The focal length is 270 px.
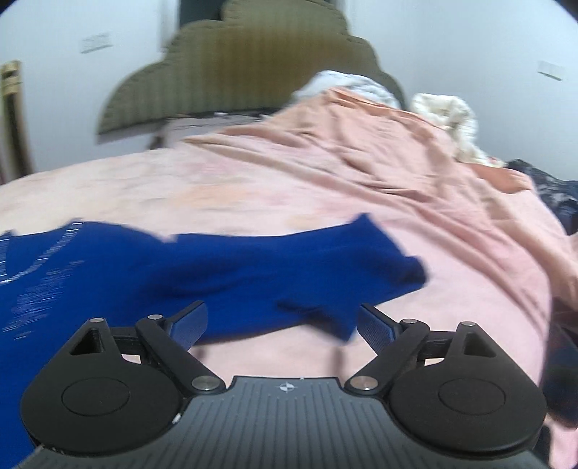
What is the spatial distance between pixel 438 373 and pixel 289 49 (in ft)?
5.395

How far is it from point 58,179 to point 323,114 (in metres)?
0.696

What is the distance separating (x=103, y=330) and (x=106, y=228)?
291 millimetres

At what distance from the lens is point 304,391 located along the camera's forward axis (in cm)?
5.5

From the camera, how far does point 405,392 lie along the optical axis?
5.1 cm

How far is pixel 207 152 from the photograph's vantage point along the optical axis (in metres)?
0.549

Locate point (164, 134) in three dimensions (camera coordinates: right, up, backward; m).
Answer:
(-0.532, 0.471, -1.040)

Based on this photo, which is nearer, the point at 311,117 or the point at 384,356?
the point at 384,356

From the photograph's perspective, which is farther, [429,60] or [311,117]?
[429,60]

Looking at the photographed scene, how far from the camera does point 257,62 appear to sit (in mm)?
1240

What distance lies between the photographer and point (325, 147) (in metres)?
0.506

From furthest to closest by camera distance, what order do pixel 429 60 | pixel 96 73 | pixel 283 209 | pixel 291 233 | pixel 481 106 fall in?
pixel 429 60 > pixel 481 106 > pixel 96 73 > pixel 283 209 > pixel 291 233

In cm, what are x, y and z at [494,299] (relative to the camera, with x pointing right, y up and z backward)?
(20.1, -5.6, -19.8)

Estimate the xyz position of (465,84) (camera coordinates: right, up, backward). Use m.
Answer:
(1.275, 1.110, -1.339)

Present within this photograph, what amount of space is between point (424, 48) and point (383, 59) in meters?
0.447

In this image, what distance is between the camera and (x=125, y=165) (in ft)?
1.730

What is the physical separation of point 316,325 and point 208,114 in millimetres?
1408

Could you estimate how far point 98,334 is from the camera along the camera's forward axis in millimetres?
71

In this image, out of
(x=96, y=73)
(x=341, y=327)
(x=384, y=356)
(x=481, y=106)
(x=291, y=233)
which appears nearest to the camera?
(x=384, y=356)

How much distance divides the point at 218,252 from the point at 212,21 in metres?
1.429

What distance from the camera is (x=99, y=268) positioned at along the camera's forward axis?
0.238 m

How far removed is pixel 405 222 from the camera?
302mm

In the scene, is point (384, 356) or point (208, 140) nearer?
point (384, 356)
